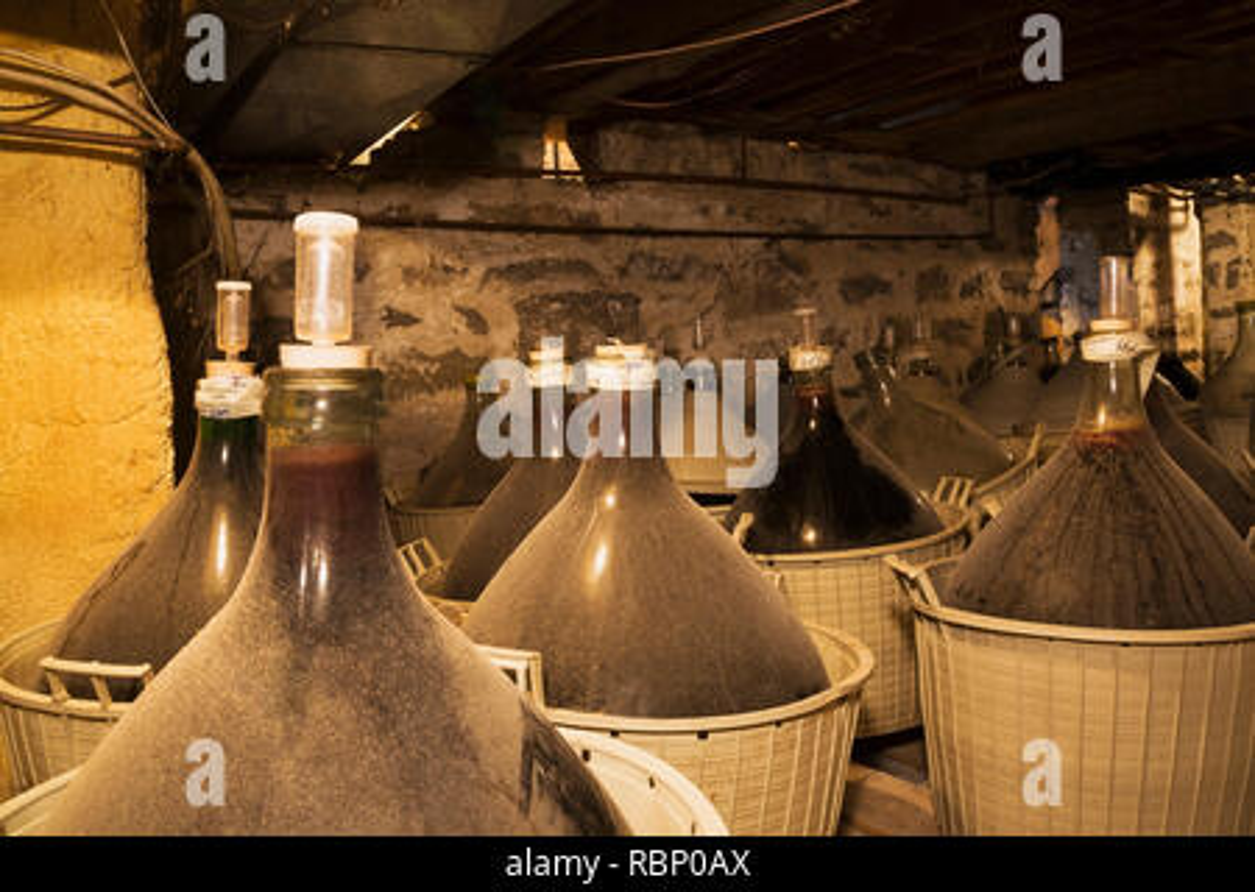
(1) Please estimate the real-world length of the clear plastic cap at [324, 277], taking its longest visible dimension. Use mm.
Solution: 95 millimetres.
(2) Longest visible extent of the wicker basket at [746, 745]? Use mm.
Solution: 377 millimetres.
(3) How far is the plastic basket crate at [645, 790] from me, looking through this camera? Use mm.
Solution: 1255 millimetres.
